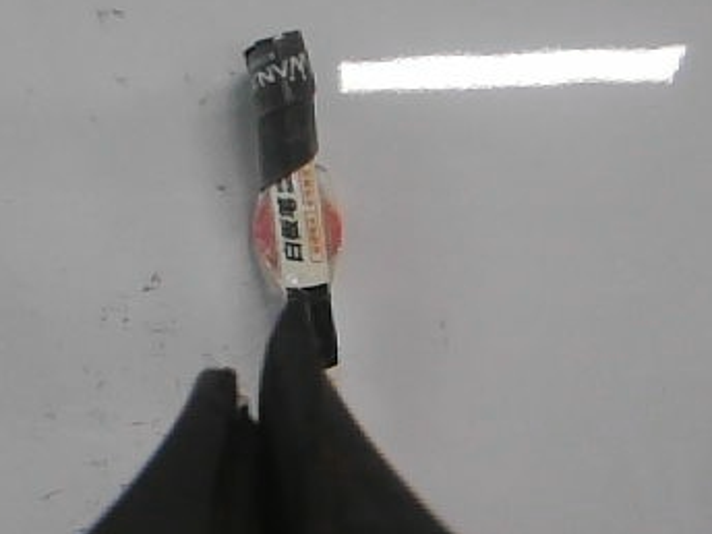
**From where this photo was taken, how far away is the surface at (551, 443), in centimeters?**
approximately 36.6 cm

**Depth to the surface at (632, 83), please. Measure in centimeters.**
approximately 34.6 cm

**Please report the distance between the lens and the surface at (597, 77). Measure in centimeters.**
approximately 34.5 cm

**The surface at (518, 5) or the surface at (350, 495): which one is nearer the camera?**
the surface at (350, 495)

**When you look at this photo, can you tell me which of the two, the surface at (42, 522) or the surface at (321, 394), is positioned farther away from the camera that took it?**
the surface at (42, 522)

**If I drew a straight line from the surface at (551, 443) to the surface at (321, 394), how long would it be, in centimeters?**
approximately 27.0 cm

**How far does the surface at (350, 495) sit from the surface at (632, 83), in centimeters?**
approximately 28.3 cm

